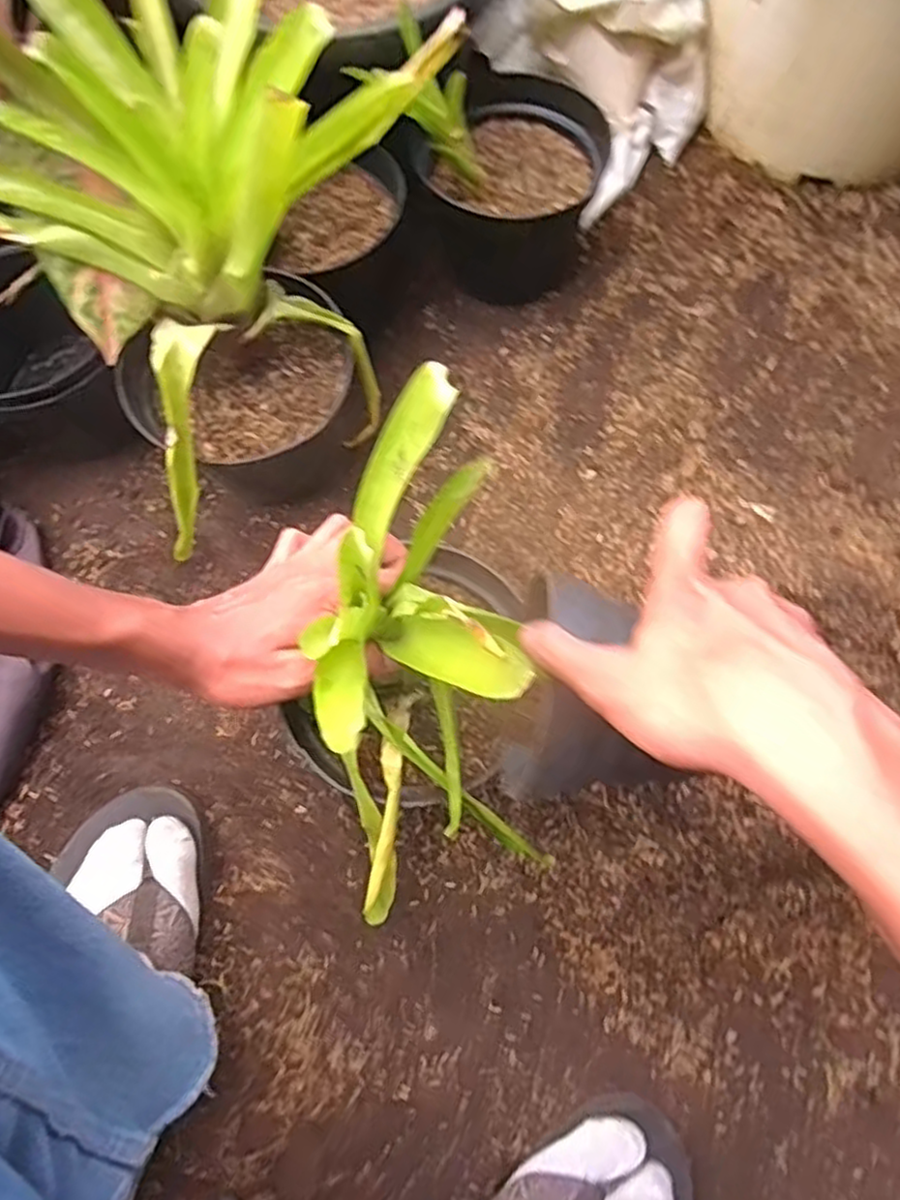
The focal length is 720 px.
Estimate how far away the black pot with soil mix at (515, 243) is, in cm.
69.6
